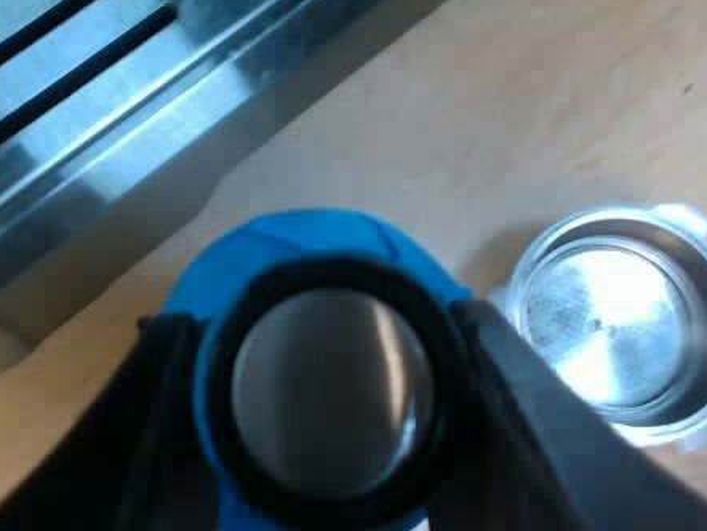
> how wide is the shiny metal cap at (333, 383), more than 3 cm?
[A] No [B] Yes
A
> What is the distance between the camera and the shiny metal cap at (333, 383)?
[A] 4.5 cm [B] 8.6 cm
B
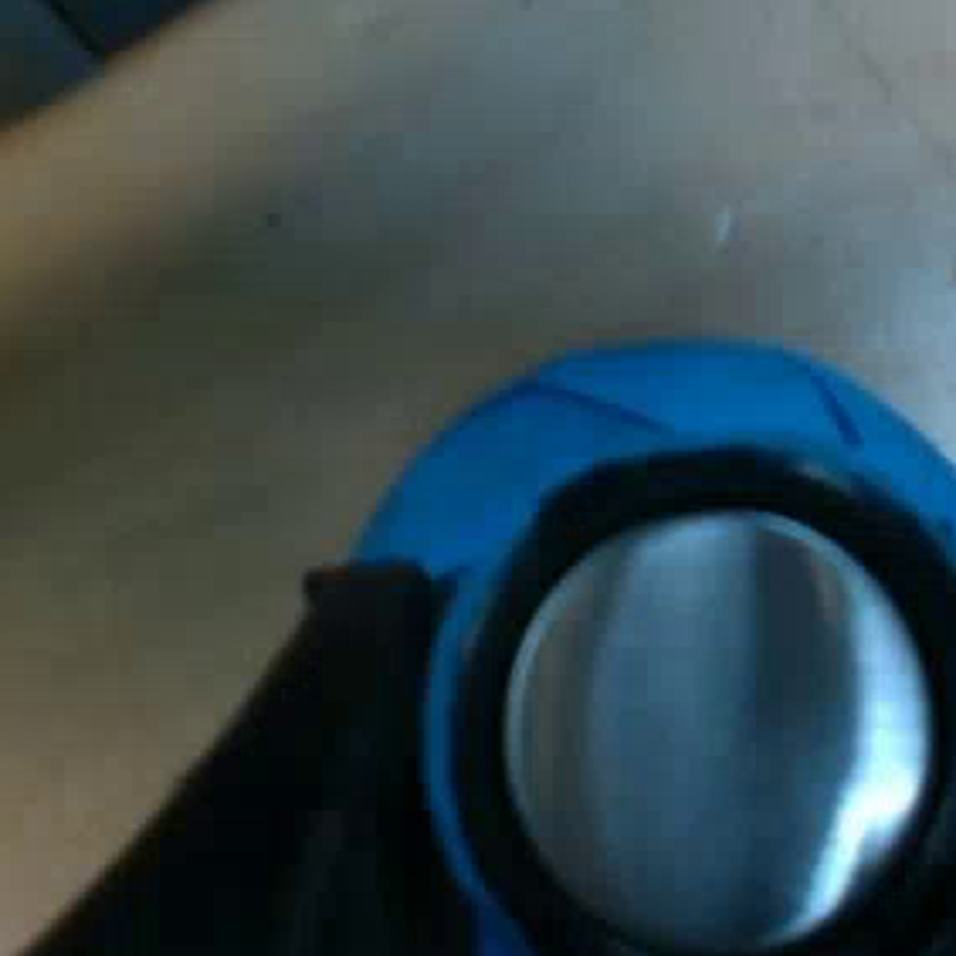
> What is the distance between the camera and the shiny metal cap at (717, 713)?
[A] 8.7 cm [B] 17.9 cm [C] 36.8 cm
A
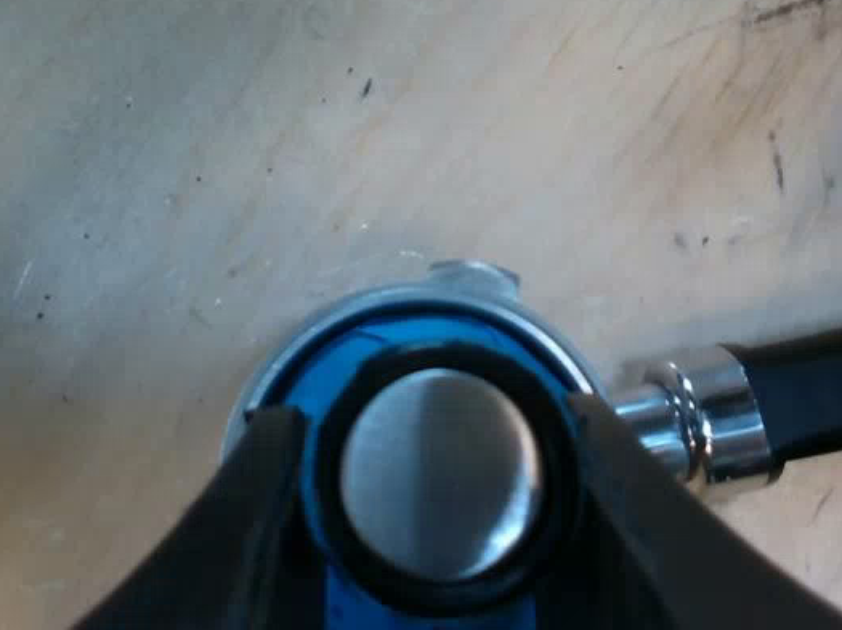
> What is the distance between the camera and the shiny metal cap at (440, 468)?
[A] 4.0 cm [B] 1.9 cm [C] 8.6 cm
C
